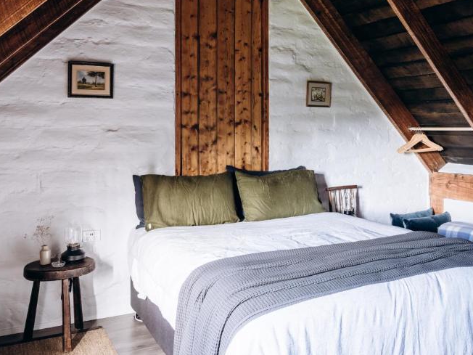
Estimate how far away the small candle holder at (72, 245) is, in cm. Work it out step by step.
Edges: (72, 227), (72, 262)
Real size ≈ 22.0 cm
Size in pixels = 262 − 227 = 35 px
Focal length ≈ 500 px
Distance from the camera = focal length × real size / size in pixels = 500 × 22.0 / 35 = 314.3 cm
